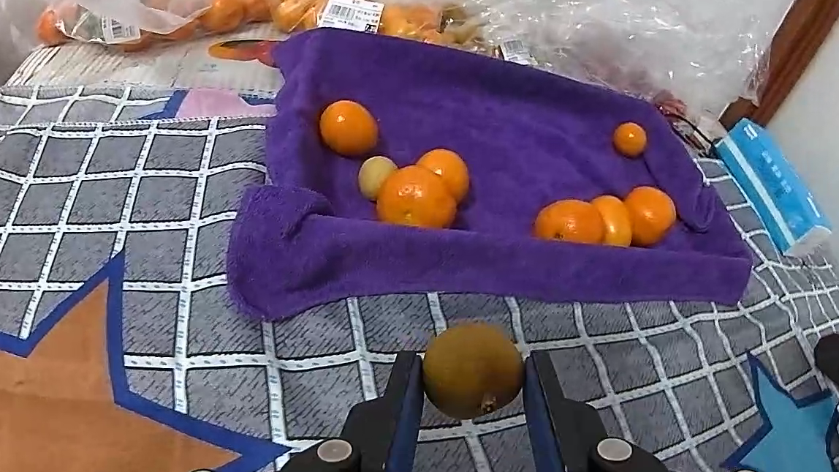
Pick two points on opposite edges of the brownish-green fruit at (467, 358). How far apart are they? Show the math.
Actual size ≈ 2.5 cm
Endpoints: (456, 324), (487, 413)
Size in the image = √((487 − 456)² + (413 − 324)²) = 94 px
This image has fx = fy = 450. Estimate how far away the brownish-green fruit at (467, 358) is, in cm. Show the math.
Distance = focal length × actual size / size in the image = 450 × 2.5 / 94 = 12.0 cm
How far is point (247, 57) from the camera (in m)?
0.30
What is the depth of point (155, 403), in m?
0.14
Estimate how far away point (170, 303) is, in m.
0.17
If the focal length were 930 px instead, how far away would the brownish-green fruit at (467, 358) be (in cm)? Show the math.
Distance = focal length × actual size / size in the image = 930 × 2.5 / 94 = 24.7 cm
